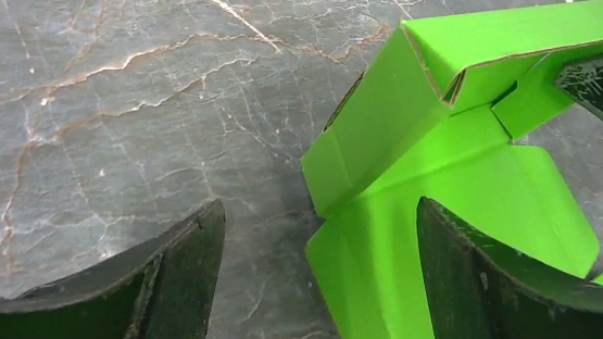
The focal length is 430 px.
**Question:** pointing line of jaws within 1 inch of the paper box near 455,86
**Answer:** no

